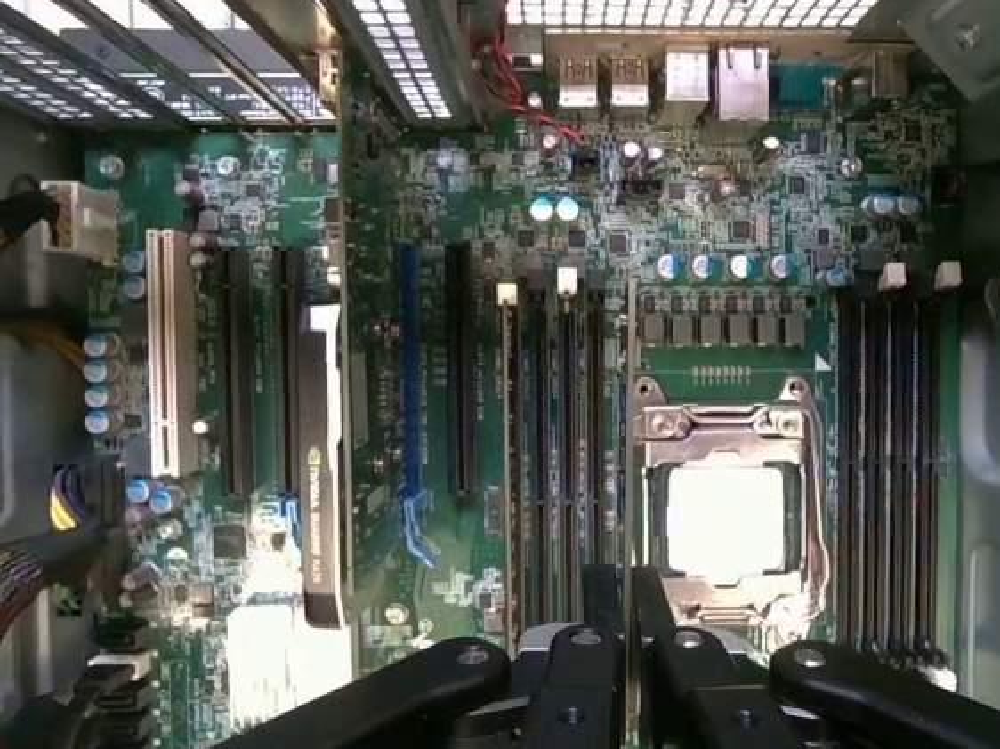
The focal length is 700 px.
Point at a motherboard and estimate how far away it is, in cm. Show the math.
Location: (424, 374)
Endpoints: (90, 431), (955, 340)
Size in pixels = sqrt((955 - 90)**2 + (431 - 340)**2) = 870 px
Real size ~ 31.7 cm
Depth = focal length * real size / size in pixels = 700 * 31.7 / 870 = 25.5 cm
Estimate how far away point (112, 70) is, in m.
0.202
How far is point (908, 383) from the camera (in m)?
0.260
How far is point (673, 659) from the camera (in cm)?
10.4
